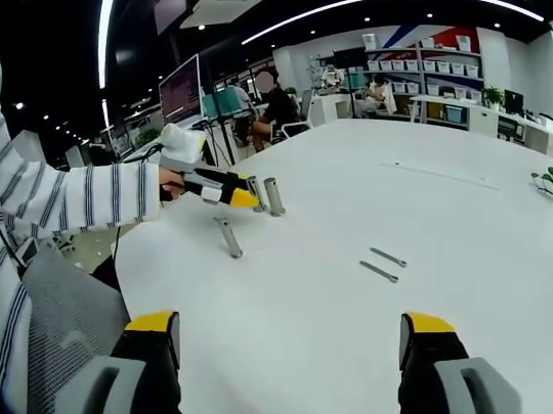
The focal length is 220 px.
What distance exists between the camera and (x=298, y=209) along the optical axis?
1.222 feet

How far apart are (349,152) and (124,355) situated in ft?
2.022

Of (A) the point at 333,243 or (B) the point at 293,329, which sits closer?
(B) the point at 293,329

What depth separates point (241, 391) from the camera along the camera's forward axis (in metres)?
0.135

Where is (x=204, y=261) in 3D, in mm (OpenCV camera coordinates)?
(-108, 80, 306)

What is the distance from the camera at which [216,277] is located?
0.884 ft

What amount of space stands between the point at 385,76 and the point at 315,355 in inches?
212.69

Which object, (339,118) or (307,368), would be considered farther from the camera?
(339,118)

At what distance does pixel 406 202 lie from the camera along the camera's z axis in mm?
313

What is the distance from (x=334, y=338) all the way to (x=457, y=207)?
294 millimetres

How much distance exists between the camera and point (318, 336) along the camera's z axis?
0.170 meters

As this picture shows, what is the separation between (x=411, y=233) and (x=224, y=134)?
1.872 metres

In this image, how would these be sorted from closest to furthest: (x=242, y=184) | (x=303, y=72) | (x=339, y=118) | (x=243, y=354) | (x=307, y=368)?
1. (x=307, y=368)
2. (x=243, y=354)
3. (x=242, y=184)
4. (x=339, y=118)
5. (x=303, y=72)

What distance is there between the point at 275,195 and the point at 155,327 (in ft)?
0.895

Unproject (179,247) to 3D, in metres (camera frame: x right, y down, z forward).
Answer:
(-0.171, 0.070, 0.351)

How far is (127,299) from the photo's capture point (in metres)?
0.261

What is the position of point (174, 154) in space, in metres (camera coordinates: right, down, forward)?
(-0.156, -0.082, 0.301)

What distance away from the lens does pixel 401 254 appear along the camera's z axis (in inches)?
8.98

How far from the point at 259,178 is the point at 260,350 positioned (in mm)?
424

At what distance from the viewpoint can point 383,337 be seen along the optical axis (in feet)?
0.492

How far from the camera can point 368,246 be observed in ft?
0.836

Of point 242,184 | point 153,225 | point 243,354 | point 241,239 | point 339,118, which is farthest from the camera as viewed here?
point 339,118

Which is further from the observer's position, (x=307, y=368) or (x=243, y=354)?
(x=243, y=354)
